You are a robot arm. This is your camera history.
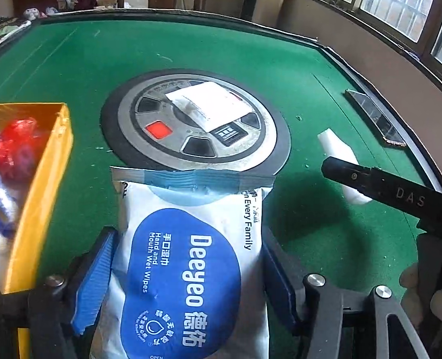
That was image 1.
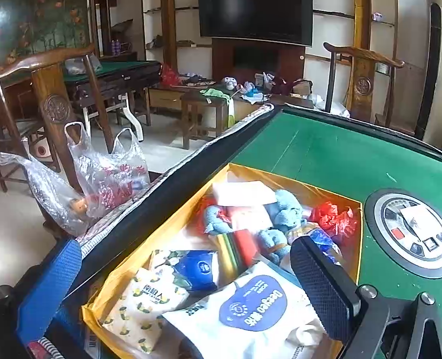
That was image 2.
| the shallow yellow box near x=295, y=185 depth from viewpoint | 36.8 centimeters |
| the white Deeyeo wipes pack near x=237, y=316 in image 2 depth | 17.6 centimeters |
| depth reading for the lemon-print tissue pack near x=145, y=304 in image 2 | 19.5 centimeters |
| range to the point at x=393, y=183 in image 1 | 12.5 centimeters |
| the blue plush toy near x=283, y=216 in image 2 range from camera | 30.7 centimeters |
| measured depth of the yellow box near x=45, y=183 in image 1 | 14.9 centimeters |
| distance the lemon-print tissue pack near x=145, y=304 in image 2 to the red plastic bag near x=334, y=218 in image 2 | 24.9 centimeters |
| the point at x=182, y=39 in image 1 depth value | 44.0 centimeters |
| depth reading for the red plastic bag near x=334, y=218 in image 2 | 30.4 centimeters |
